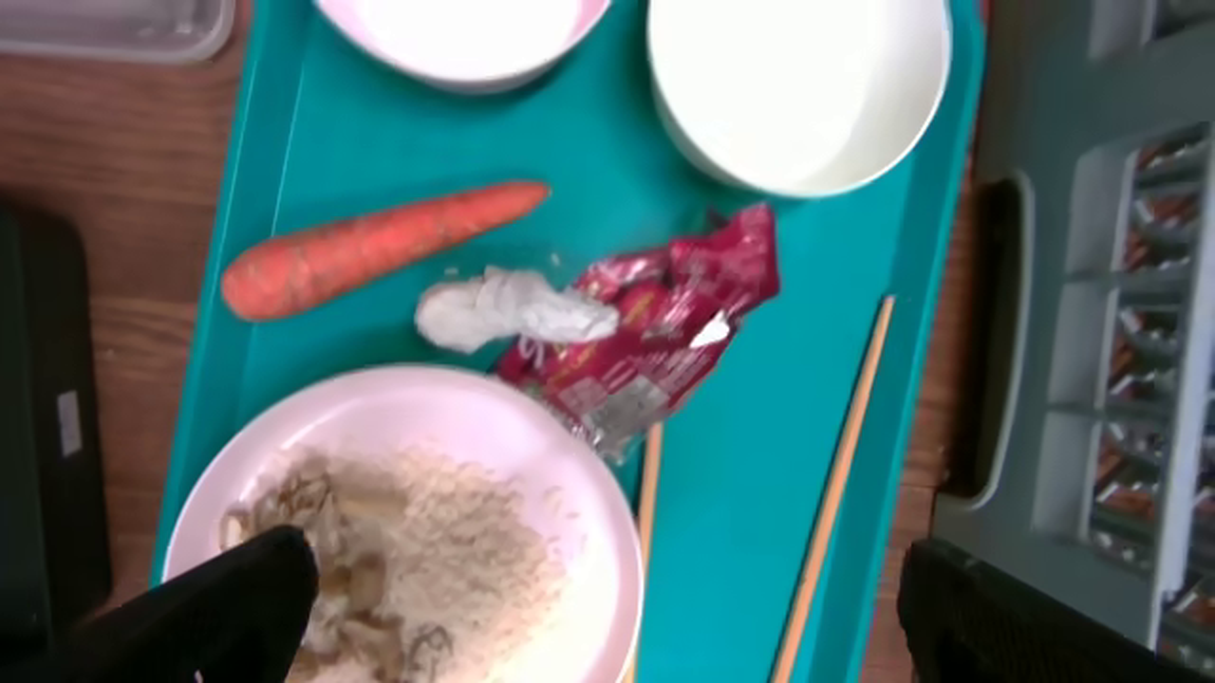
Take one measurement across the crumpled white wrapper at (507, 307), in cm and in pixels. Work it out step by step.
Actual span ≈ 6.8 cm
Edge pixels: (414, 317), (591, 299)
Apparent span = √((591 − 414)² + (317 − 299)²) = 178 px
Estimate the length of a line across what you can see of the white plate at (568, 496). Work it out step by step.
Actual span ≈ 17.6 cm
Edge pixels: (177, 524), (633, 524)
Apparent span = 633 − 177 = 456 px
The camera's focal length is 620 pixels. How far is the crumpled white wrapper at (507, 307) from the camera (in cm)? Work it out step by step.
Distance from the camera = focal length × actual span / apparent span = 620 × 6.8 / 178 = 23.7 cm
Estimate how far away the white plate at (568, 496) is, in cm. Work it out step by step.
Distance from the camera = focal length × actual span / apparent span = 620 × 17.6 / 456 = 23.9 cm
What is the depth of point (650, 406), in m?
0.24
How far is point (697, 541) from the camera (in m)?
0.28
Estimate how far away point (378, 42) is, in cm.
22.5
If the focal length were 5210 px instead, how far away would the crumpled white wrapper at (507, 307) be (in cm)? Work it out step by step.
Distance from the camera = focal length × actual span / apparent span = 5210 × 6.8 / 178 = 199.0 cm
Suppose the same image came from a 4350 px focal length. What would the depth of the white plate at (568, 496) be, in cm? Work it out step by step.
Distance from the camera = focal length × actual span / apparent span = 4350 × 17.6 / 456 = 167.9 cm
